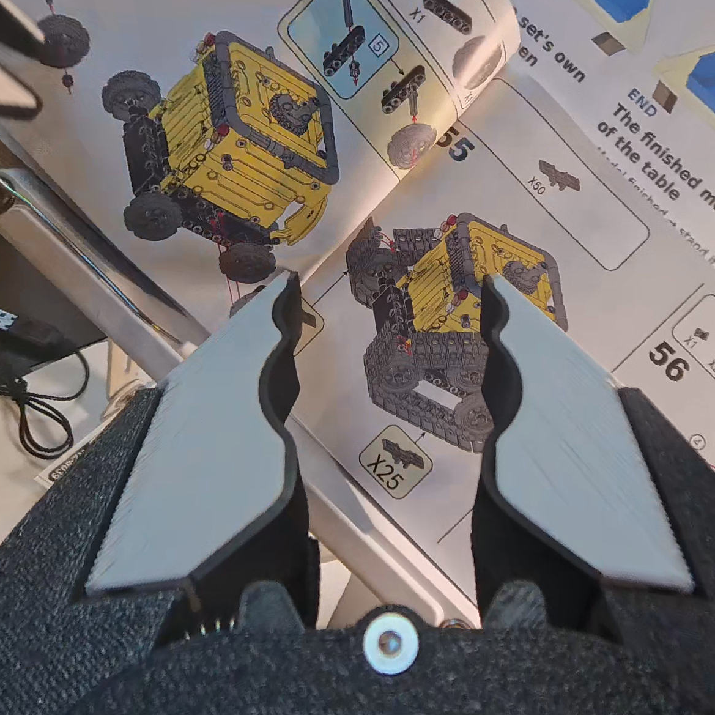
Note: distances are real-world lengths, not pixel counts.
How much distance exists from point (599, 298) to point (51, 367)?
30.5 cm

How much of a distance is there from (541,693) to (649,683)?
0.011 m

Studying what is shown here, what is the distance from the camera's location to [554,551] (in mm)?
65

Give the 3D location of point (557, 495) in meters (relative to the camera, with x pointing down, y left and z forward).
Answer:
(0.020, -0.030, 0.071)

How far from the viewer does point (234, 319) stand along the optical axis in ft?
0.371

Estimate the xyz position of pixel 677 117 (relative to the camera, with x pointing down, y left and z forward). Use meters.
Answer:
(-0.075, -0.101, 0.141)

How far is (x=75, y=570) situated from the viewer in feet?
0.220

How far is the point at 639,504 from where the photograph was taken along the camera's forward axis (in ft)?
0.227

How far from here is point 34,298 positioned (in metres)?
0.337

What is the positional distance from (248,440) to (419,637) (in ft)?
0.136

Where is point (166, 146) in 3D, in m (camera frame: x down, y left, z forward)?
(-0.059, 0.053, 0.139)

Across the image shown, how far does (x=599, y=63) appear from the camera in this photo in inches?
5.59

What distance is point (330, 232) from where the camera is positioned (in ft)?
0.480

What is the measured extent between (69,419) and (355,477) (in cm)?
21.1

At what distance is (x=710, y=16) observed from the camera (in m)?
0.139

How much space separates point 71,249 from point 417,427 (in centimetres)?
11.5

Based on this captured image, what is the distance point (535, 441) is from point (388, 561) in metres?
0.084

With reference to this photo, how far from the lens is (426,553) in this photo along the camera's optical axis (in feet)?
0.517
